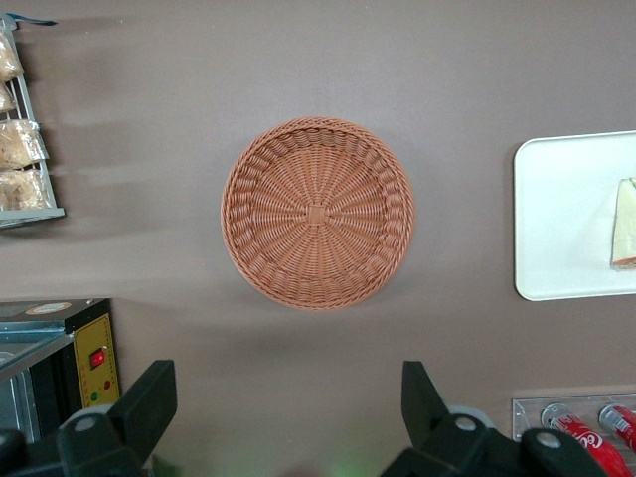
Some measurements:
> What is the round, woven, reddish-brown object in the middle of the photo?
A wicker basket
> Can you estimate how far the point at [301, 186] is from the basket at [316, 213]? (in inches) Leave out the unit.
1.9
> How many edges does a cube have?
A cube has twelve edges.
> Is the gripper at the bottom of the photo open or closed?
The gripper is open.
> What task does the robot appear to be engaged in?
The robot appears to be preparing to handle or arrange food and drink items on a table.
